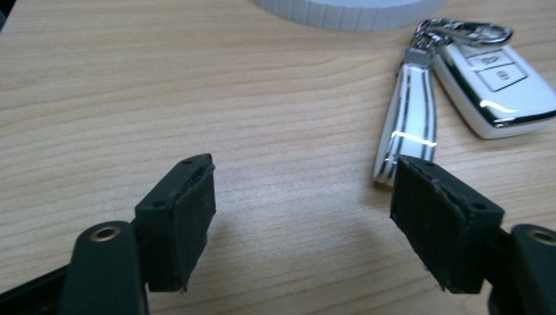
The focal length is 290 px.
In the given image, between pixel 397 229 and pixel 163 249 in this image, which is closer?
pixel 163 249

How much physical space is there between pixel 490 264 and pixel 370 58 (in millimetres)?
128

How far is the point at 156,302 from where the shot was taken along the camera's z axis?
96 mm

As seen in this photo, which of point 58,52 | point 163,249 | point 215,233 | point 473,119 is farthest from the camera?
point 58,52

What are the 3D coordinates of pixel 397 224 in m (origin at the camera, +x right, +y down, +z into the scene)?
(0.041, 0.023, 0.099)

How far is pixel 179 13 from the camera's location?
179 millimetres

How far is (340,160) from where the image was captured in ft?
0.420

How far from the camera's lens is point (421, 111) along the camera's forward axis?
11.9 cm

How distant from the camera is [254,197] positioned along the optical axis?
11.7 centimetres

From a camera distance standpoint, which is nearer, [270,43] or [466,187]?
[466,187]

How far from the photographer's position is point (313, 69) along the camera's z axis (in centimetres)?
15.7

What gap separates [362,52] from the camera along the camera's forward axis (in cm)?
16.6

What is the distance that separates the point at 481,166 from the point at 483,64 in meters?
0.052

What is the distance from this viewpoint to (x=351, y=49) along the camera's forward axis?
0.167 metres

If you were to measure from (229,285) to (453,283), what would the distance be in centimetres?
6.8

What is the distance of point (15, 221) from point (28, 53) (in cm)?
10.2

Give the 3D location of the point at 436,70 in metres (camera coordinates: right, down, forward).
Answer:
(0.086, -0.047, 0.155)

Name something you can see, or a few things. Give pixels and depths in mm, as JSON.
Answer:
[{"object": "car key", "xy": [497, 81], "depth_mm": 135}]
